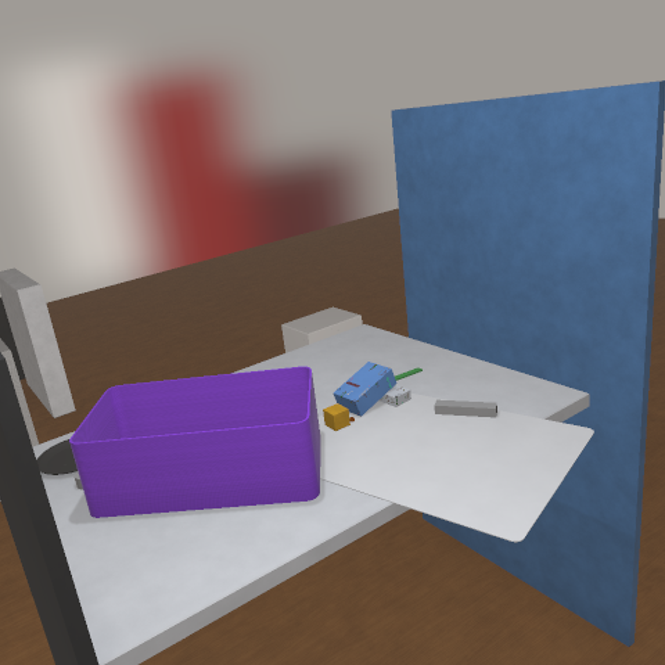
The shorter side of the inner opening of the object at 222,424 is 20 centimetres.
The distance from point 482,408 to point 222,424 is 46 centimetres.
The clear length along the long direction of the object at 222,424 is 36 centimetres.
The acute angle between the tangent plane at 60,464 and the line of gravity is 86 deg.
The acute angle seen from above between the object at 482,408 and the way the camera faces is 70 deg.
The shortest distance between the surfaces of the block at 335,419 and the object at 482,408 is 15 centimetres.
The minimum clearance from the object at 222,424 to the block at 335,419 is 3 centimetres.
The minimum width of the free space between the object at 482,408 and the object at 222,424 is 21 centimetres.
